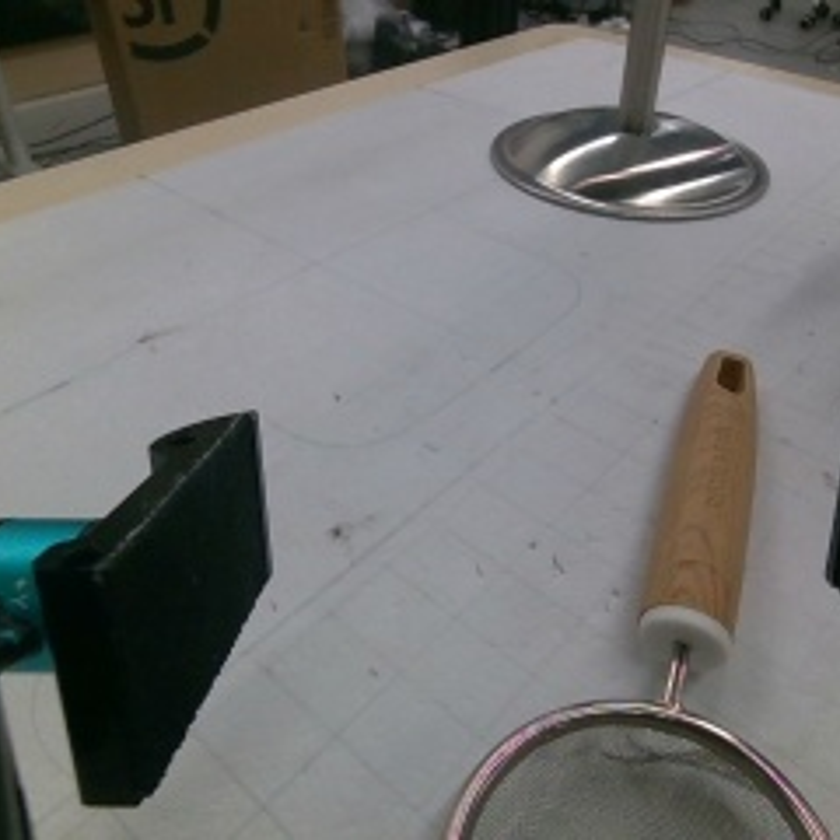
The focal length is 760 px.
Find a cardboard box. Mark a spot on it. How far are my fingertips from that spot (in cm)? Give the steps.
Where the fingertips would meet: at (541, 470), depth ≈ 11.4 cm
Cardboard box: at (215, 61), depth ≈ 166.8 cm
Ahead = object depth − fingertip depth = 166.8 − 11.4 = 155.4 cm
Right of the fingertips ≈ -58.6 cm
Down from the fingertips ≈ -80.0 cm
Total distance = √(ahead² + right² + down²) = √(155.4² + (-58.6)² + (-80.0)²) = 184.3 cm
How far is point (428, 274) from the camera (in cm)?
31.3
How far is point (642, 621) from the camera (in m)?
0.170
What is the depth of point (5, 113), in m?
1.636
